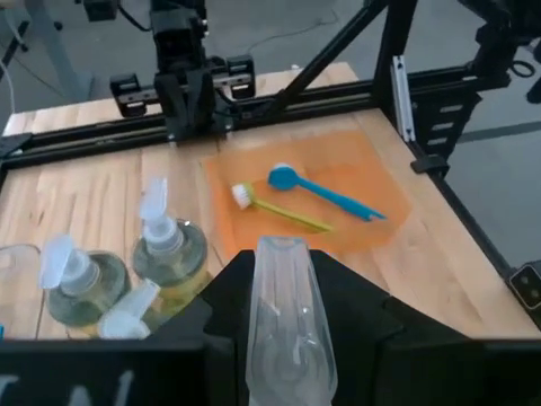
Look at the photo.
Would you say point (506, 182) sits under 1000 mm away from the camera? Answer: No
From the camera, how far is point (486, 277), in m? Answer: 0.498 m
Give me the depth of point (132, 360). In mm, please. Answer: 34 mm
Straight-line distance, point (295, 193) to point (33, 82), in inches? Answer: 102.9 in
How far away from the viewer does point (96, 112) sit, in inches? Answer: 29.3 in
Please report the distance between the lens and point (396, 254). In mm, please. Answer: 522 mm
